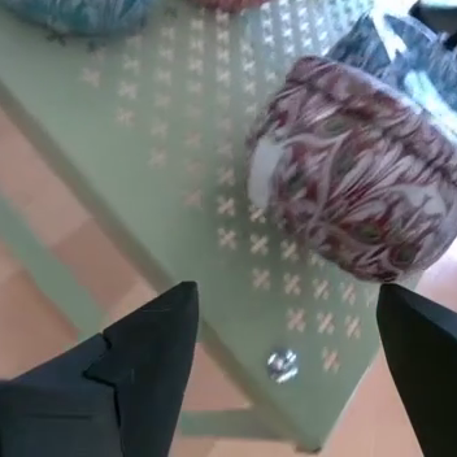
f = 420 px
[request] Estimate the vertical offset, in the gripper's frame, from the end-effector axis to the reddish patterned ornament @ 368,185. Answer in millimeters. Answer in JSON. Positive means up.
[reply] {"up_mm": 30}
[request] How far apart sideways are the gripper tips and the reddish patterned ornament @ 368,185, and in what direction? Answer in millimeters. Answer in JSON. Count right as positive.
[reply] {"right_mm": 19}
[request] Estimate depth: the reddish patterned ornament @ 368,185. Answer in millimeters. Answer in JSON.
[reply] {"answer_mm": 102}
